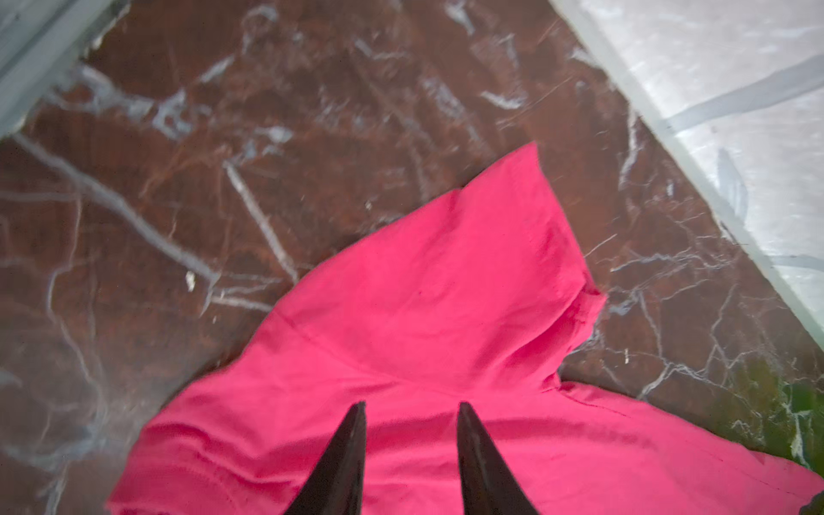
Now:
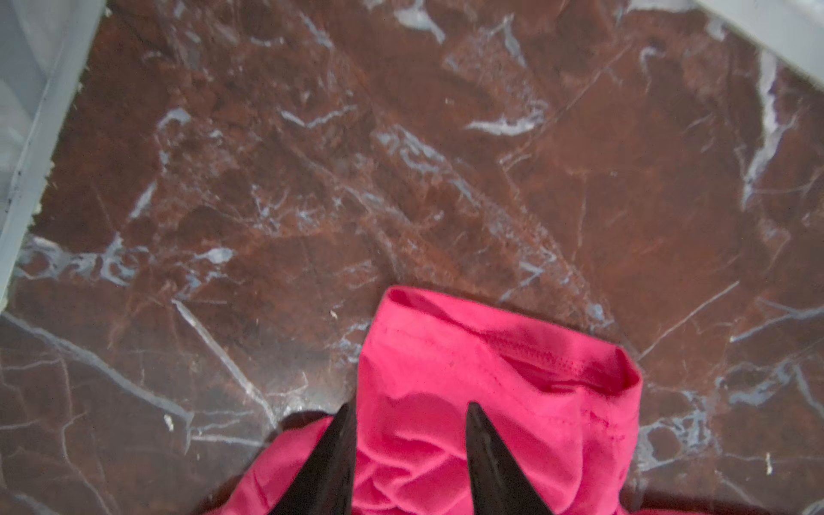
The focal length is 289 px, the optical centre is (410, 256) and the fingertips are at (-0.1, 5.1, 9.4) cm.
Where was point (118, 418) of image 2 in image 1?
[131, 270]
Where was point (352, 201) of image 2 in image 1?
[397, 121]
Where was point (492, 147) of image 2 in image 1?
[493, 112]
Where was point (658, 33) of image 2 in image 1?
[585, 76]
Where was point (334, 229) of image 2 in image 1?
[379, 138]
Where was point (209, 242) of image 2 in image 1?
[273, 121]
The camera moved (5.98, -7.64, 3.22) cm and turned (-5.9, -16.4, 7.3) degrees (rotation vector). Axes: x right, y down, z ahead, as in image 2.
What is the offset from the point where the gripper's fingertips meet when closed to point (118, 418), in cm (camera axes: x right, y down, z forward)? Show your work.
In image 1: (131, 270)
Lens distortion: small
Corrected for the turn = (131, 270) rotated by (5.9, 16.4, -7.3) degrees = (261, 264)
Shift in y = 264 − 418 = -154 px
Pixels from centre = 264 − 256 = 8 px
Depth = (focal length × move down − pixels from centre × move ahead) ÷ shift = (289 × (-7.64) − 8 × 3.22) ÷ (-154) = (-2207.96 − 25.76) ÷ (-154) = -2233.72 ÷ (-154) = 14.5 cm
Right of the camera ≈ -14.7 cm
Down from the camera ≈ 7.7 cm
From the fingertips = (right, down, depth) − fingertips = (-14.7, 7.7, 14.5) − (-0.1, 5.1, 9.4) = (-14.6, 2.6, 5.1) cm
If I closed now, would that point be between the fingertips? no
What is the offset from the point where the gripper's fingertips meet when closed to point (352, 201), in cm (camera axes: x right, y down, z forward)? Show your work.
In image 1: (397, 121)
Lens distortion: small
Corrected for the turn = (397, 121) rotated by (5.9, 16.4, -7.3) degrees = (462, 77)
Shift in y = 77 − 201 = -124 px
Pixels from centre = 77 − 256 = -179 px
Depth = (focal length × move down − pixels from centre × move ahead) ÷ shift = (289 × (-7.64) − (-179) × 3.22) ÷ (-124) = (-2207.96 − (-576.38)) ÷ (-124) = -1631.58 ÷ (-124) = 13.2 cm
Right of the camera ≈ -2.6 cm
Down from the camera ≈ -2.3 cm
From the fingertips = (right, down, depth) − fingertips = (-2.6, -2.3, 13.2) − (-0.1, 5.1, 9.4) = (-2.5, -7.4, 3.8) cm
If I closed now, would that point be between the fingertips? no
